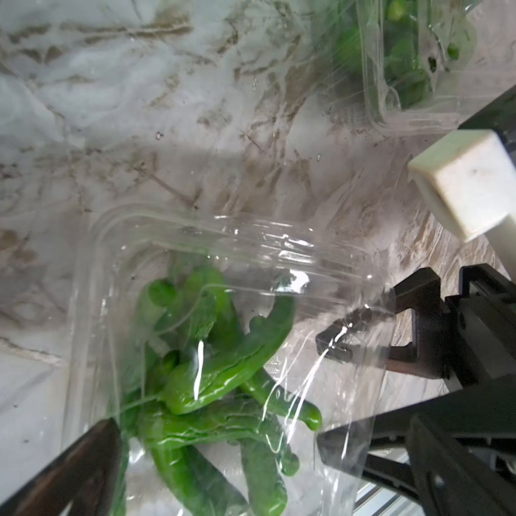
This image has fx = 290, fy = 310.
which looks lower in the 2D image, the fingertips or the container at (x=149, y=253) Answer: the fingertips
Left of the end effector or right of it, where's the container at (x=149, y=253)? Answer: left
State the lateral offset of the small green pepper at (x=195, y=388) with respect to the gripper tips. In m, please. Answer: left 0.030
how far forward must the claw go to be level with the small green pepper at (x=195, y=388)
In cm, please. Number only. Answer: 2.4
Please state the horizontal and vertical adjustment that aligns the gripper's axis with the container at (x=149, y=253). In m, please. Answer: left 0.062, up 0.025
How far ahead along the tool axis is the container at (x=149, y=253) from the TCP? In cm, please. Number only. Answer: 7.7
